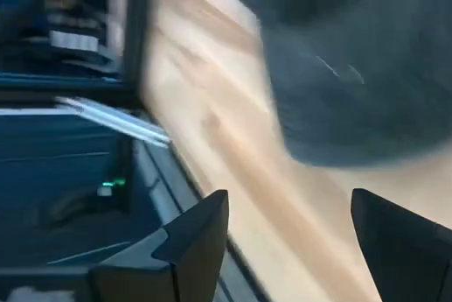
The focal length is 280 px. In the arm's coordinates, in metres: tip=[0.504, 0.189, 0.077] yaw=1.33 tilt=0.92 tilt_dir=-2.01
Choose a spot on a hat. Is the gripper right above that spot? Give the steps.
Hat: pixel (392, 80)
Spot straight below the gripper: (396, 175)
Gap right in the picture: about -0.006 m
Gap up in the picture: about 0.051 m
Picture right, in the arm's axes = (cos(yaw), sin(yaw)) = (cos(1.33), sin(1.33)) = (0.238, 0.971)
Picture up, in the arm's axes = (-sin(yaw), cos(yaw)) = (-0.971, 0.238)
Move = gap right * picture right + gap up * picture up = -0.006 * (0.238, 0.971) + 0.051 * (-0.971, 0.238) = (-0.051, 0.006) m
Goal = tip + move = (0.504, 0.189) + (-0.051, 0.006) = (0.453, 0.195) m
Distance to move = sqrt((-0.051)^2 + 0.006^2) = 0.051 m
Lined up (within 0.02 m)? 0.051 >= 0.02, so no
